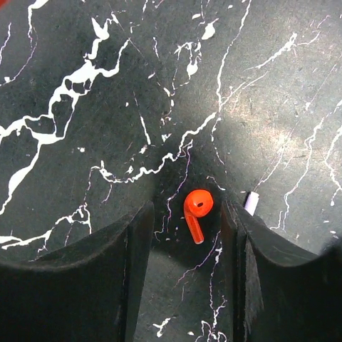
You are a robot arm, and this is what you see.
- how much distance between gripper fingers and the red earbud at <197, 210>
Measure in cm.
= 1.4
